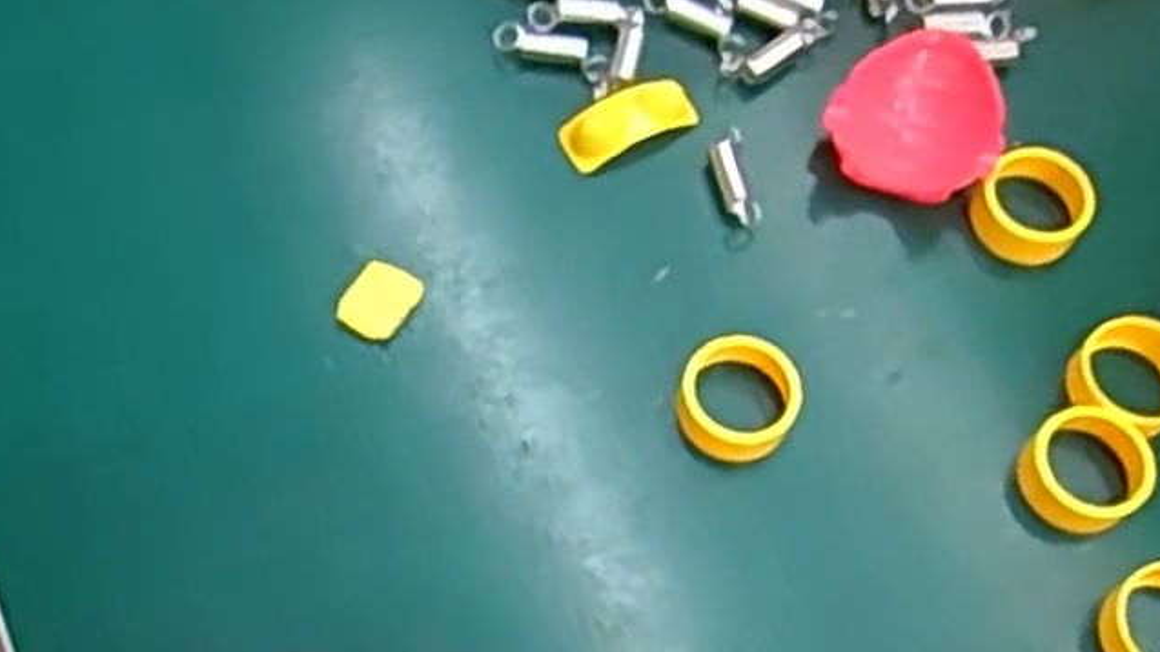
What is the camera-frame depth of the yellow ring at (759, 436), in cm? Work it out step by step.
Opposite edges: (739, 334), (739, 467)
Real span across the line of sight ≈ 2.9 cm
Span in pixels = 467 − 334 = 133 px
Focal length ≈ 1400 px
Distance = focal length × real span ÷ span in pixels = 1400 × 2.9 ÷ 133 = 30.5 cm
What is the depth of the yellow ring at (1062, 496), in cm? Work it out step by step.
Opposite edges: (1013, 472), (1158, 472)
Real span across the line of sight ≈ 3.1 cm
Span in pixels = 1158 − 1013 = 145 px
Distance = focal length × real span ÷ span in pixels = 1400 × 3.1 ÷ 145 = 29.9 cm
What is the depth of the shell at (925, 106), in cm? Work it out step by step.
Opposite edges: (821, 119), (1005, 118)
Real span across the line of sight ≈ 4.4 cm
Span in pixels = √((1005 − 821)² + (119 − 118)²) = 184 px
Distance = focal length × real span ÷ span in pixels = 1400 × 4.4 ÷ 184 = 33.5 cm
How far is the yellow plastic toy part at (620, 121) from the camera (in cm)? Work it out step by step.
Opposite edges: (561, 151), (687, 93)
Real span across the line of sight ≈ 3.3 cm
Span in pixels = √((687 − 561)² + (151 − 93)²) = 139 px
Distance = focal length × real span ÷ span in pixels = 1400 × 3.3 ÷ 139 = 33.2 cm
